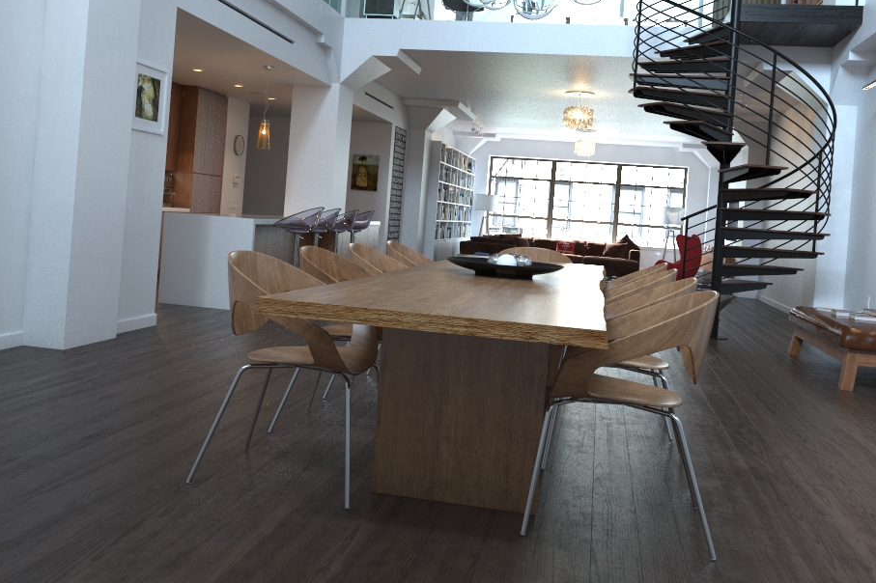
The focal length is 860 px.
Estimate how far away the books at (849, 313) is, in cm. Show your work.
Endpoints: (832, 312), (871, 314)
True span ≈ 31.0 cm
Span in pixels = √((871 - 832)² + (314 - 312)²) = 39 px
Depth = focal length × true span / span in pixels = 860 × 31.0 / 39 = 683.6 cm
